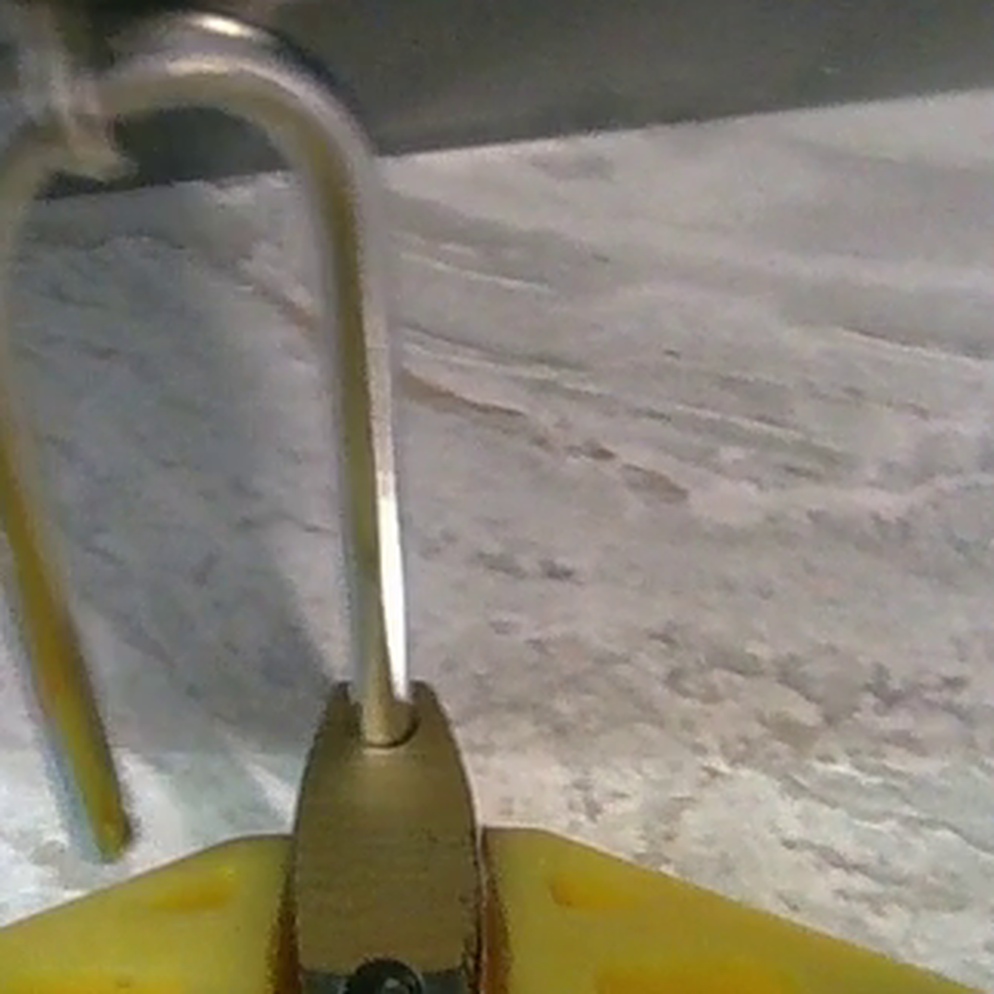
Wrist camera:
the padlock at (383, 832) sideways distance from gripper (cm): right 0.1
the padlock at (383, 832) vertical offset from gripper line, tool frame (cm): up 1.1
